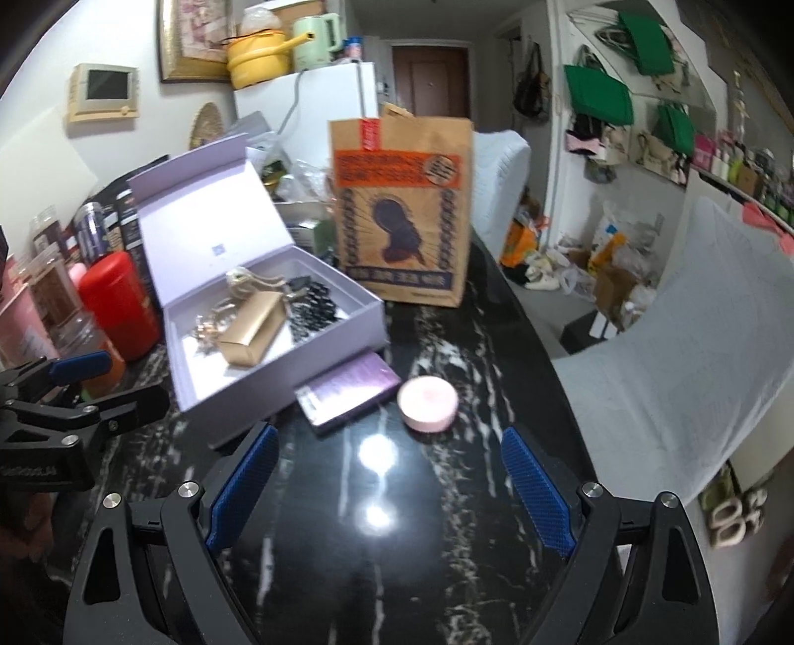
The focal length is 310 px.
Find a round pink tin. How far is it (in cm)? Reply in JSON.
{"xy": [428, 402], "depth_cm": 25.4}
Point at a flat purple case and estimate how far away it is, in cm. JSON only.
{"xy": [350, 391], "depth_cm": 27.5}
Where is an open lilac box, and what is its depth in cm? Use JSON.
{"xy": [347, 323], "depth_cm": 29.0}
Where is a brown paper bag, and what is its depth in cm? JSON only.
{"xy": [405, 209], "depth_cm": 31.9}
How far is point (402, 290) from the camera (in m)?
0.385
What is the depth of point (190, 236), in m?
0.375
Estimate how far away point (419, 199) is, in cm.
30.9
